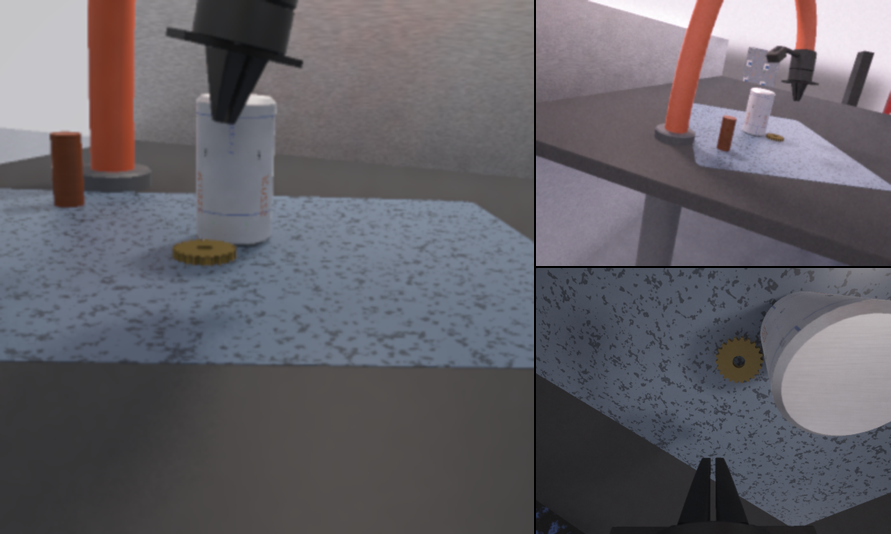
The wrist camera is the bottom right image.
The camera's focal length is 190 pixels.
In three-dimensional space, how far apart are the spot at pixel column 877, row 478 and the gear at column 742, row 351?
Around 26.7cm, point to point.
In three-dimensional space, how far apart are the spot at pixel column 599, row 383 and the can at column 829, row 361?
Around 27.2cm, point to point.
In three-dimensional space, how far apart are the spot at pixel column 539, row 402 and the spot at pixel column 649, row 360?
Around 21.4cm, point to point.
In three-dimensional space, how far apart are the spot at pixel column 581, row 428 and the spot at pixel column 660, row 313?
Around 24.2cm, point to point.
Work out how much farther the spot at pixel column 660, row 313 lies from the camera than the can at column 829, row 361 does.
About 11.9cm.
